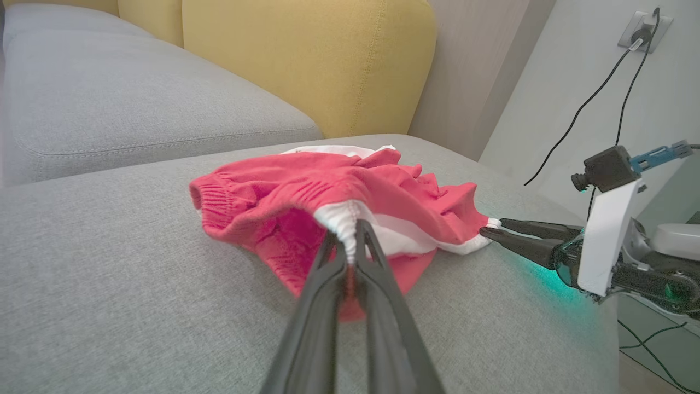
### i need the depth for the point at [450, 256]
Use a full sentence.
In this image, the depth of the point at [450, 256] is roughly 25.8 centimetres.

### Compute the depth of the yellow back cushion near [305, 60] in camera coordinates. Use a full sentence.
From where the picture was taken, the yellow back cushion near [305, 60] is about 70.6 centimetres away.

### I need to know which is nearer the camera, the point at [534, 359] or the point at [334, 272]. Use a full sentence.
Of the point at [534, 359] and the point at [334, 272], the camera is closer to the point at [334, 272].

